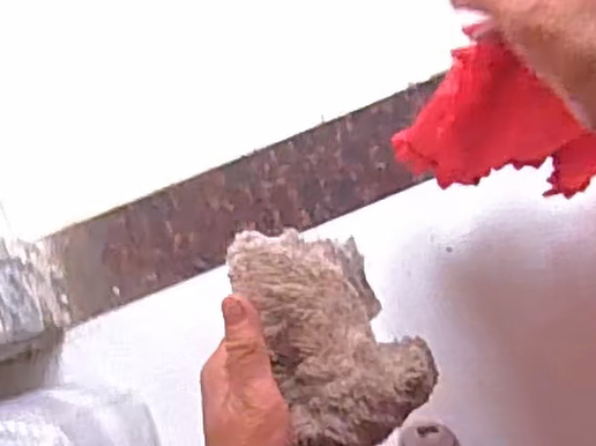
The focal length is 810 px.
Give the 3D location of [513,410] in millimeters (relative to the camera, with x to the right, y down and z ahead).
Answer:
(356, 310, 1336)

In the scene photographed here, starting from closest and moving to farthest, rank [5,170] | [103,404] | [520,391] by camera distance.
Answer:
[103,404]
[520,391]
[5,170]

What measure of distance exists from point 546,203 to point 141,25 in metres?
0.82

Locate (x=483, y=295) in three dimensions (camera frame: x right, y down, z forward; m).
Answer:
(0.305, 0.119, 1.339)

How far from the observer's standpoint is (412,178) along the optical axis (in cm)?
135.9

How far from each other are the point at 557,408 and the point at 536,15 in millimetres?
1009

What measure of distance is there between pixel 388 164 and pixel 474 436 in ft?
1.59

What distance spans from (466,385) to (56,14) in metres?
1.00

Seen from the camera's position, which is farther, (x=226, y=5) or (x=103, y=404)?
(x=226, y=5)

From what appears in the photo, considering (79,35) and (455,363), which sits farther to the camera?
(79,35)

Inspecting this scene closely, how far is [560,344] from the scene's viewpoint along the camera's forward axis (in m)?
1.28

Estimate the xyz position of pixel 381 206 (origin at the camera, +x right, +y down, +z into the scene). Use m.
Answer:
(0.141, -0.028, 1.370)

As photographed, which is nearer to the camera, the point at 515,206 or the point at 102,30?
the point at 515,206

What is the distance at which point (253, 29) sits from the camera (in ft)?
5.10

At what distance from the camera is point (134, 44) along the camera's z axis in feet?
5.11

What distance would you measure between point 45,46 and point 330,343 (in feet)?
4.12

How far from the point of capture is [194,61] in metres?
1.56

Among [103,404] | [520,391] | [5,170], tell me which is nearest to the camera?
[103,404]

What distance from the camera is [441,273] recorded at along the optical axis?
136.5 centimetres

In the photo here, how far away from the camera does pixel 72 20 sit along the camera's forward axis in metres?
1.53

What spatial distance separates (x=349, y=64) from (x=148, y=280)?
1.758 feet

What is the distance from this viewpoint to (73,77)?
153.2 cm

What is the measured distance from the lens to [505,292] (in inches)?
51.85
